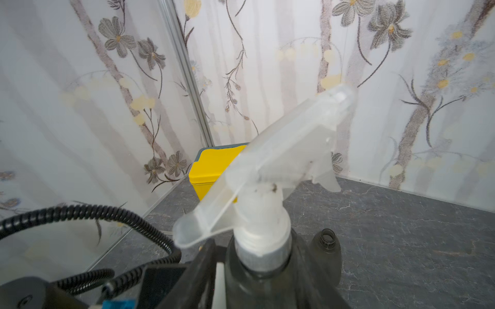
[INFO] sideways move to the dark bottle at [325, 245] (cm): 14.3 right
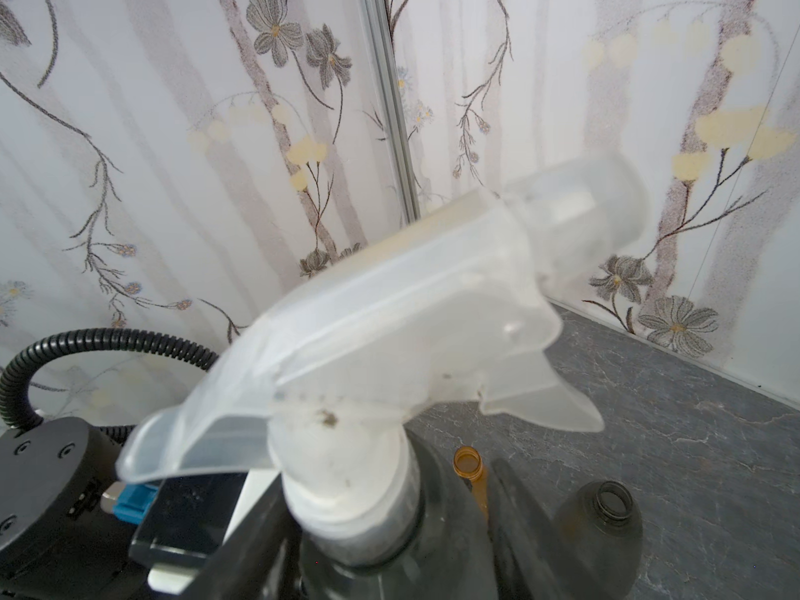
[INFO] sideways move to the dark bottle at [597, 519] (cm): 18.3 right
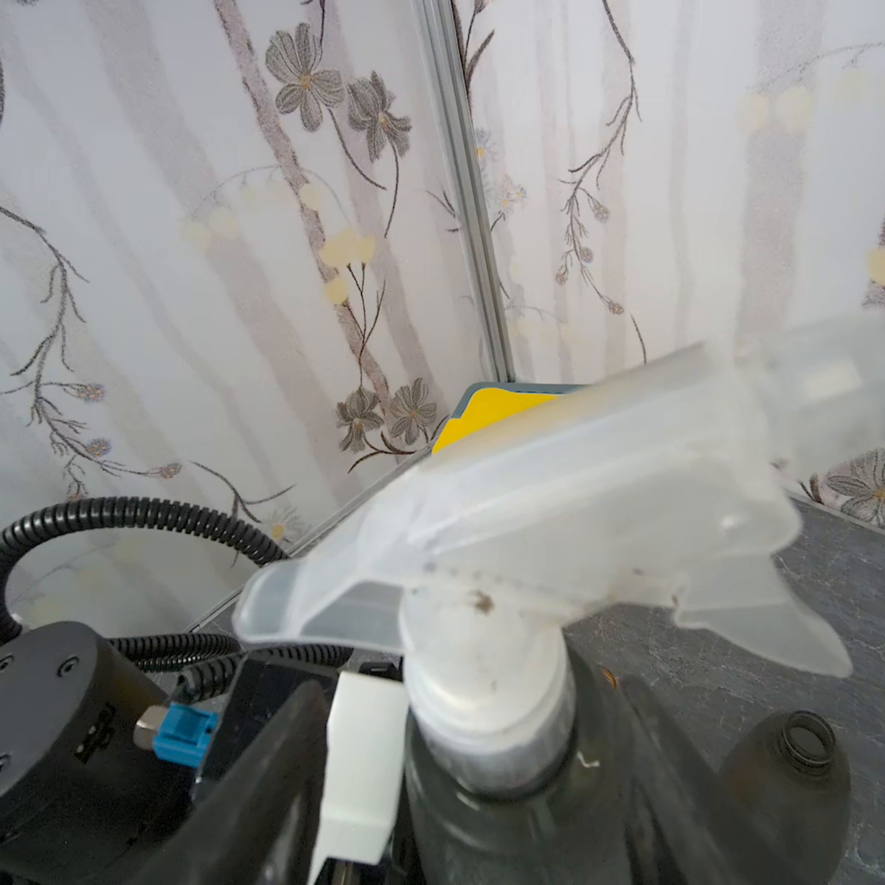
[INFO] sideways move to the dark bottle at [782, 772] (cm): 19.8 right
